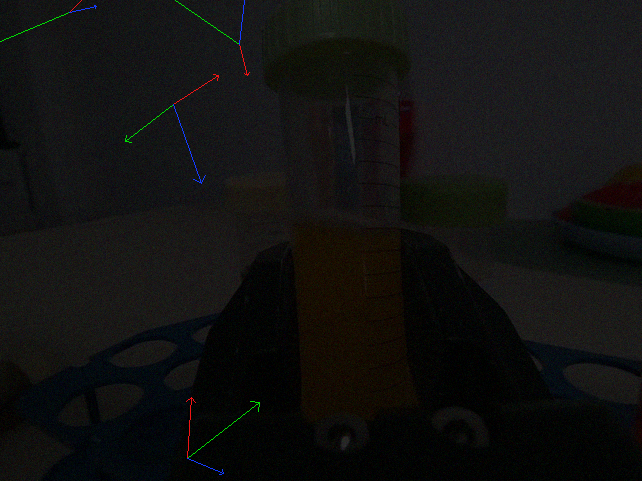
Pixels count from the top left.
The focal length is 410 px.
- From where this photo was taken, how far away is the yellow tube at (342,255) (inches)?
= 3.3
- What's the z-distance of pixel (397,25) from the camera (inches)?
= 3.0
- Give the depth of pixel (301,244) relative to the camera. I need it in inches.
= 3.4
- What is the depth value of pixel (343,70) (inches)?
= 3.0
